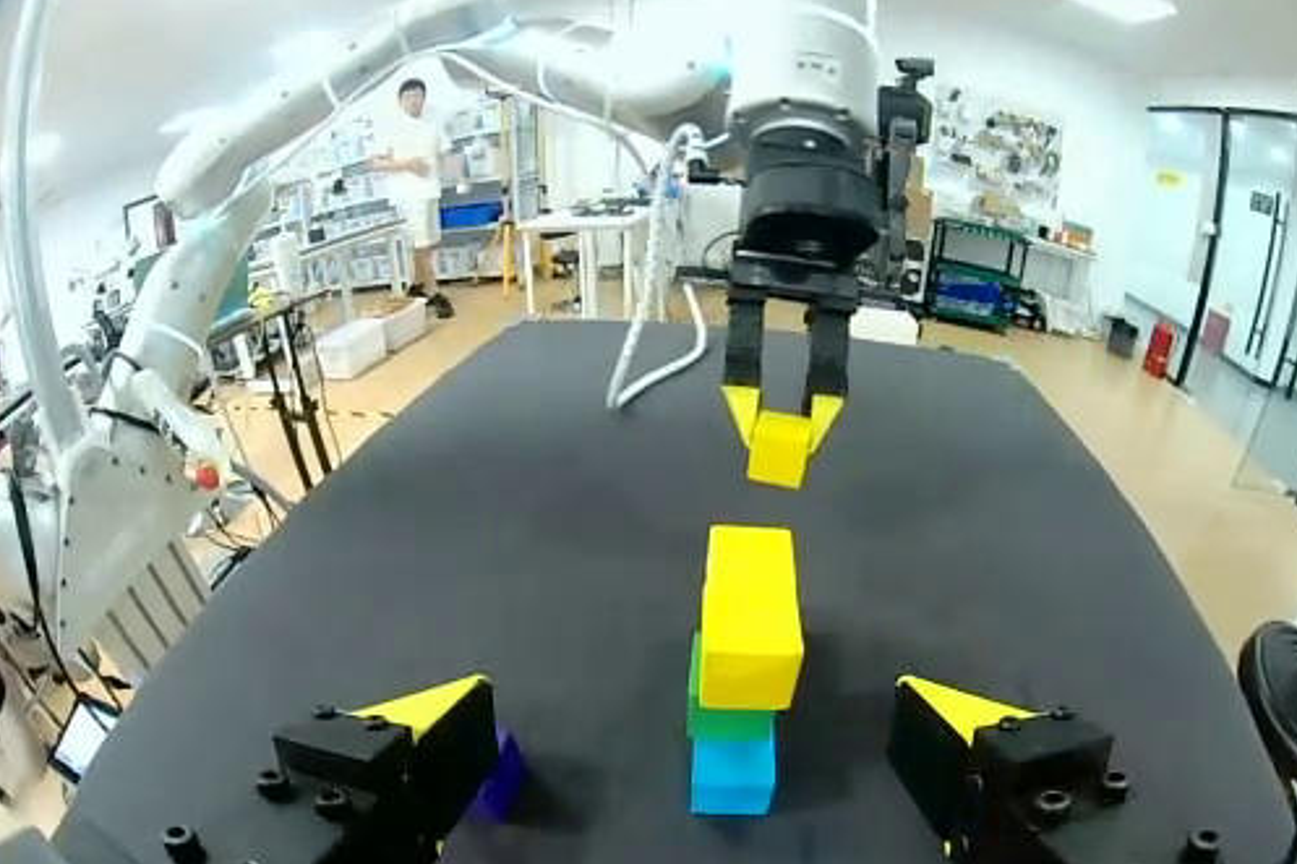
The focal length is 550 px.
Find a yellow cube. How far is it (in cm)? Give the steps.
Position in the image: (781, 439)
Edges: (772, 485), (787, 413)
Size in the image = sqrt((787 - 772)^2 + (485 - 413)^2) = 74 px
Physical size: about 4.2 cm
Depth = focal length * physical size / size in the image = 550 * 4.2 / 74 = 31.2 cm
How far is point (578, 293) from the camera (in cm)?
362.4
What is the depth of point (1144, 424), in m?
2.44
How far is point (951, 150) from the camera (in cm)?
343.8
